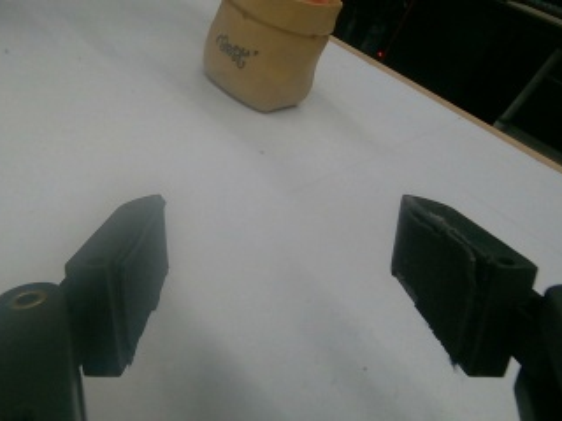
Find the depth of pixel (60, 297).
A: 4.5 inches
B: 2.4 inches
B
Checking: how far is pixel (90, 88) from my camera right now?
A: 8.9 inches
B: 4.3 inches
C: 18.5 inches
A
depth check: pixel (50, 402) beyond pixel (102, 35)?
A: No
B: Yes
A
